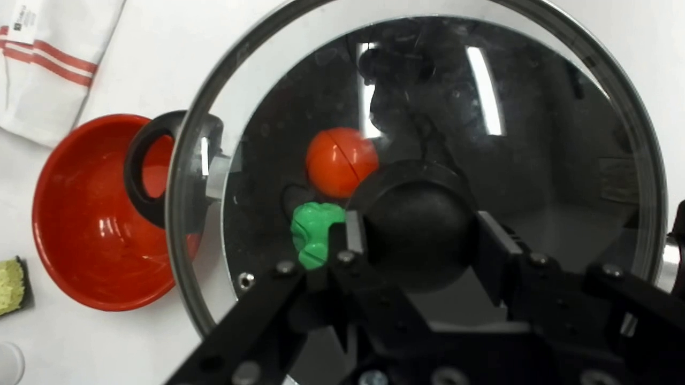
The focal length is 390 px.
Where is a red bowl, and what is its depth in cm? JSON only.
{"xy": [97, 214], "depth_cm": 37.1}
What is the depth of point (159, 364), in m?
0.368
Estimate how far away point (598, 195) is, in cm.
20.8
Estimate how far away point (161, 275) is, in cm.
33.4
